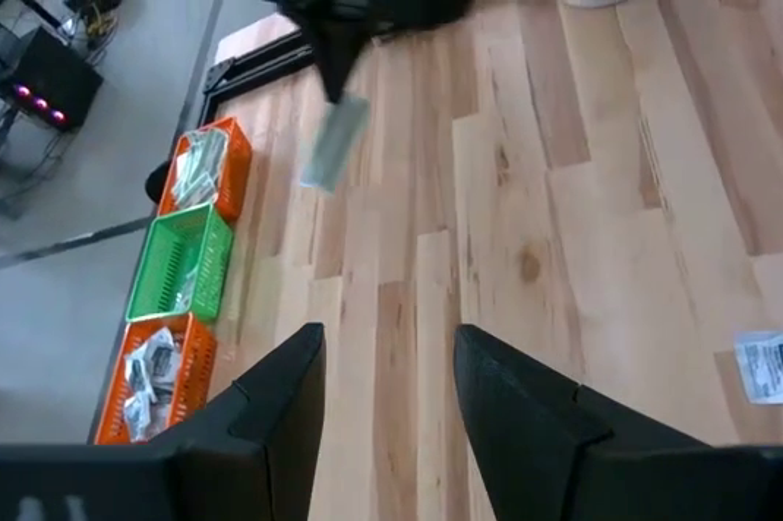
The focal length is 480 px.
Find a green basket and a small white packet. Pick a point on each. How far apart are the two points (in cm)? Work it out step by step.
Green basket: pixel (189, 242), depth ≈ 67.4 cm
Small white packet: pixel (774, 353), depth ≈ 31.8 cm
Offset in the image plane ≈ 52.5 cm
Depth offset = 67.4 - 31.8 = 35.6 cm
Distance = √(offset in the image plane² + depth offset²) = √(52.5² + 35.6²) = 63.4 cm
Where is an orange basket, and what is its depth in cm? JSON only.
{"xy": [195, 341], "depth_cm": 54.2}
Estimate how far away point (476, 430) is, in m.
0.093
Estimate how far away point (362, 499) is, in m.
0.412
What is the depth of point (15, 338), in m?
2.474
